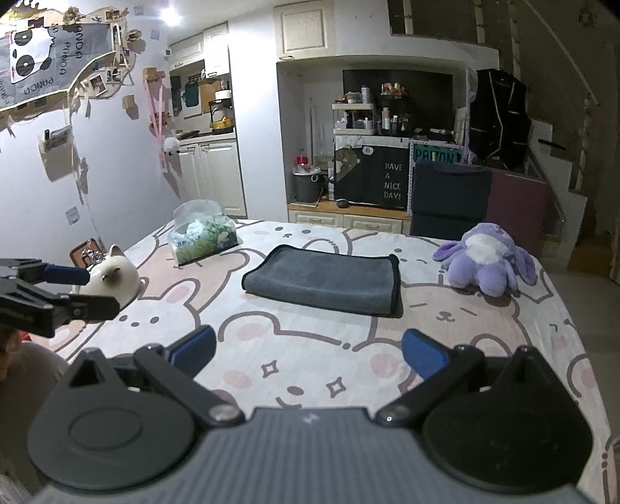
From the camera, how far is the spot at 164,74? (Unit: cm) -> 103.3 centimeters
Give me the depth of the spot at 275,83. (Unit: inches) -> 78.5 inches
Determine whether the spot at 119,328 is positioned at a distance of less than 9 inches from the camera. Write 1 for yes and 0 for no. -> 0
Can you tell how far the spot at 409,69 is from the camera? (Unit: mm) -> 1962 millimeters
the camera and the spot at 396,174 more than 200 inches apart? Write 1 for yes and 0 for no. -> 0
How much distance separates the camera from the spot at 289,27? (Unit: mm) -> 1683 millimeters
